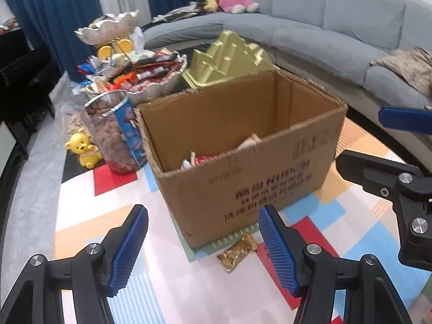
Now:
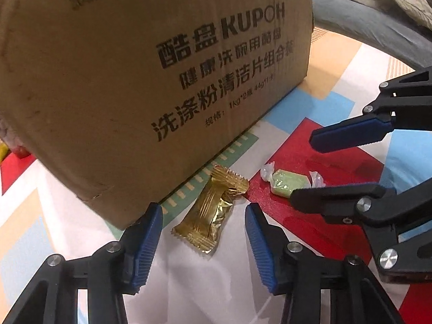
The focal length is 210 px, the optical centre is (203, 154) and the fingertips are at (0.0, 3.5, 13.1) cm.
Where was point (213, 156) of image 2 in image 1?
[247, 225]
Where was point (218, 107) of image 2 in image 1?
[256, 208]
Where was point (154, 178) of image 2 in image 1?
[215, 232]
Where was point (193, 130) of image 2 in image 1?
[241, 217]
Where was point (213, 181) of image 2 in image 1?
[242, 239]
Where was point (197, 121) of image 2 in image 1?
[244, 214]
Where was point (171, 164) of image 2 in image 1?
[225, 227]
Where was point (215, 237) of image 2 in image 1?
[234, 265]
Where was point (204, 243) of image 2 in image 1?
[228, 266]
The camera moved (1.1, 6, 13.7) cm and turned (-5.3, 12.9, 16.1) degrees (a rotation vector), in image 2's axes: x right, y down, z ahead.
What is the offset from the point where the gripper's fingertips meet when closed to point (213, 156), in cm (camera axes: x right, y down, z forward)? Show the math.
Match in image 1: (247, 225)
Lens distortion: too large to triangulate
Estimated depth ≈ 14.9 cm
Right of the camera = (x − centre x) × depth / focal length = (213 − 203) × 14.9 / 210 = 0.7 cm
Down from the camera = (y − centre y) × depth / focal length = (156 − 154) × 14.9 / 210 = 0.1 cm
From the fingertips = (right, down, depth) − fingertips = (0.7, 0.1, 14.9) − (0.0, 3.5, 13.1) = (0.7, -3.4, 1.8) cm
Between the fingers? no
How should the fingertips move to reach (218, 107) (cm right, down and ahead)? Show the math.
Match in image 1: (256, 208)
Lens distortion: too large to triangulate
Estimated depth ≈ 12.4 cm
Right of the camera = (x − centre x) × depth / focal length = (218 − 203) × 12.4 / 210 = 0.9 cm
Down from the camera = (y − centre y) × depth / focal length = (107 − 154) × 12.4 / 210 = -2.8 cm
From the fingertips = (right, down, depth) − fingertips = (0.9, -2.8, 12.4) − (0.0, 3.5, 13.1) = (0.9, -6.3, -0.7) cm
Between the fingers? no
